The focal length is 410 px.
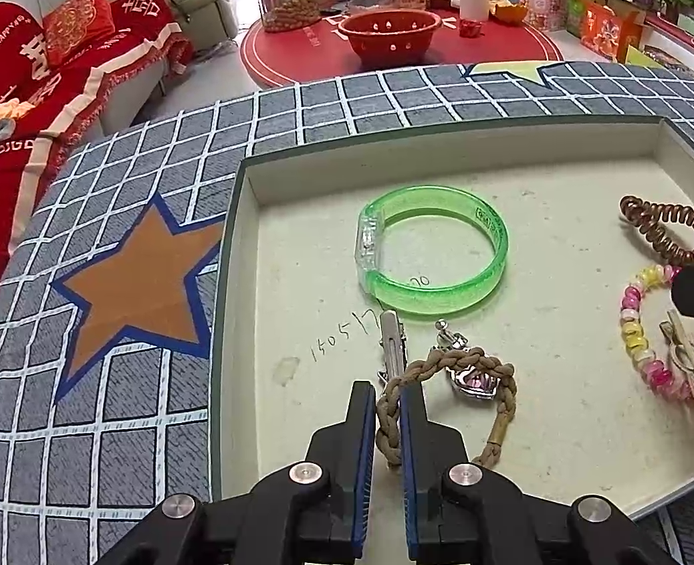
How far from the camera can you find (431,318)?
0.17 m

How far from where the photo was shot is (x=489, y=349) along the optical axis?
6.29 inches

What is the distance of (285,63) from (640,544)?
33.35 inches

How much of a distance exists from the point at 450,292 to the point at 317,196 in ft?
0.35

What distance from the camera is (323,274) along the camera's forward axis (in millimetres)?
201

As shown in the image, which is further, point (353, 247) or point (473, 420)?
point (353, 247)

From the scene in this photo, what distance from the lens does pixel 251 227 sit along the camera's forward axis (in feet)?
0.72

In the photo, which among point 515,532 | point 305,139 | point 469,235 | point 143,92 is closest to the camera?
point 515,532

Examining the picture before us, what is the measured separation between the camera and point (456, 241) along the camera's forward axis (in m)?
0.20

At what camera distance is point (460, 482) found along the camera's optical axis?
73 mm

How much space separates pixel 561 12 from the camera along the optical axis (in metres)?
1.81

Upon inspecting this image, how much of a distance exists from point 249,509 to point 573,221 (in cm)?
20.7

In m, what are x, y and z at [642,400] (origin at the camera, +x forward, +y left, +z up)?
(0.132, -0.120, -0.049)

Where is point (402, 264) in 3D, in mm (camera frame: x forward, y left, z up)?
(195, -27, 8)

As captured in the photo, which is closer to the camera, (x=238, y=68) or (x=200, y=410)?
(x=200, y=410)

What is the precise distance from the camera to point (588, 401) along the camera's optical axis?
0.14 meters

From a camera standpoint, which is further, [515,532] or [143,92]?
[143,92]

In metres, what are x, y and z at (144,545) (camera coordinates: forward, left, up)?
(0.054, 0.036, -0.044)

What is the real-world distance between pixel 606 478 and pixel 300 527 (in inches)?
4.67

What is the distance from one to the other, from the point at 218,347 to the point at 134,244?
0.469 feet

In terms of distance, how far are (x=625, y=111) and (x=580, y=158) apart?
0.12 m

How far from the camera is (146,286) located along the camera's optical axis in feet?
0.72

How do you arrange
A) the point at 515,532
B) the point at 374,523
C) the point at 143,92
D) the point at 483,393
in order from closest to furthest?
the point at 515,532, the point at 374,523, the point at 483,393, the point at 143,92
